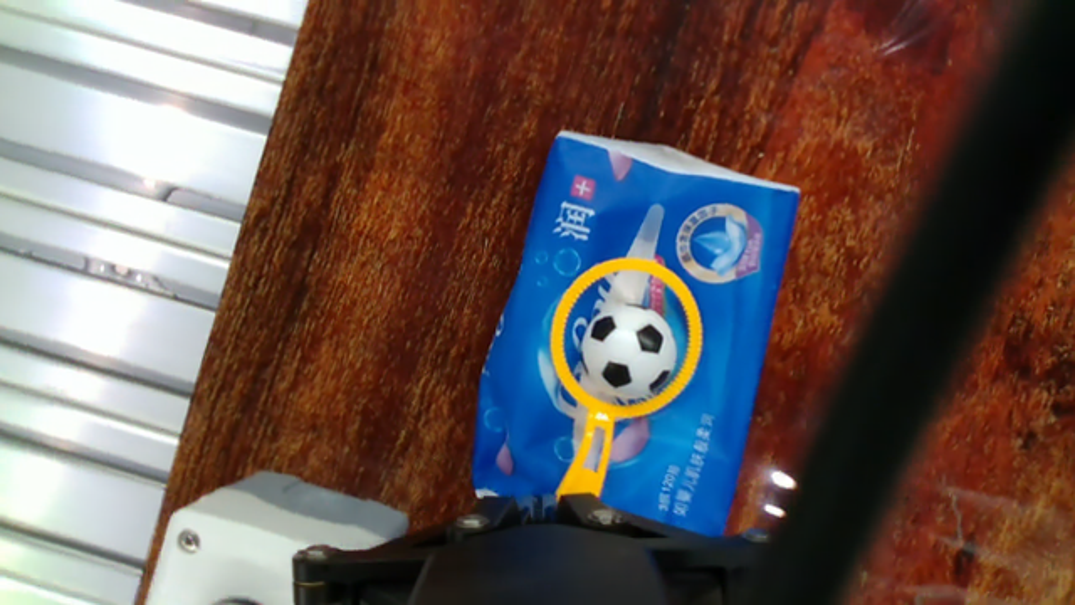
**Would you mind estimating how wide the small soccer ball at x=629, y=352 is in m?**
0.034 meters

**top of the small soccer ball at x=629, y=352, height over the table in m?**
0.057 meters

